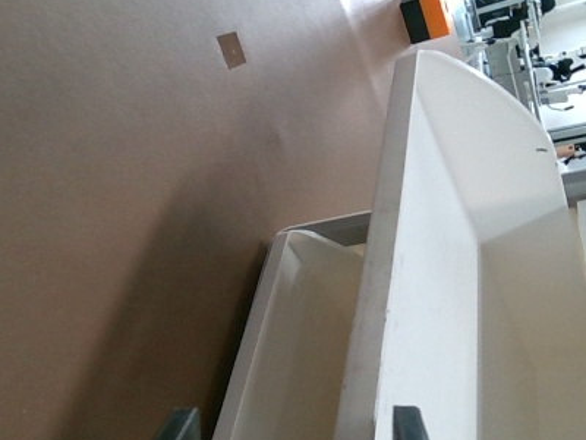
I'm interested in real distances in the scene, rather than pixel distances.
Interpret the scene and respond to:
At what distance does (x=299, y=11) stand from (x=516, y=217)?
0.31 m

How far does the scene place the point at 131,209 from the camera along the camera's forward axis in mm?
302

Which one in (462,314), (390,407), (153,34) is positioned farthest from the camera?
(153,34)

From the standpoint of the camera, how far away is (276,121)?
46.0 cm

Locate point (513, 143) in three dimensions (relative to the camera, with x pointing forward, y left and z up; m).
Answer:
(0.305, -0.122, 0.042)

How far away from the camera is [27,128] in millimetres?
255

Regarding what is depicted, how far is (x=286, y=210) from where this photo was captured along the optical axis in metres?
0.45

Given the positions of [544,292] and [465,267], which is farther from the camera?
[544,292]

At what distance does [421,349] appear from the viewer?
232 mm

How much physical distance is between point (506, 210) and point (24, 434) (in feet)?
0.89

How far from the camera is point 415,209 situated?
0.24 m

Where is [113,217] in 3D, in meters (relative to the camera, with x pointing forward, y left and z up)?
(0.290, 0.089, 0.001)

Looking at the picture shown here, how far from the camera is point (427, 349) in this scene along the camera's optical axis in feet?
0.79

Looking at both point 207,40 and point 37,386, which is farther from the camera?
point 207,40

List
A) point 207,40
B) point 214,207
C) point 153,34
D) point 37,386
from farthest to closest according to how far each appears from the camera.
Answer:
1. point 207,40
2. point 214,207
3. point 153,34
4. point 37,386

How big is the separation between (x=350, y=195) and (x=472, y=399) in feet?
1.08

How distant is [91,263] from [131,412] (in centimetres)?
7.5

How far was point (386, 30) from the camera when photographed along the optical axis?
31.94 inches

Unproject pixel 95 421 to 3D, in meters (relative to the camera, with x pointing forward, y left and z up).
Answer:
(0.260, 0.088, -0.091)

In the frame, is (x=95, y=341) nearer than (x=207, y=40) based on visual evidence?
Yes

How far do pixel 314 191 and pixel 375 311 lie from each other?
32.9cm

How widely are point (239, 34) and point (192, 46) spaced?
0.07 m

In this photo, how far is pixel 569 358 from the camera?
34.0 centimetres
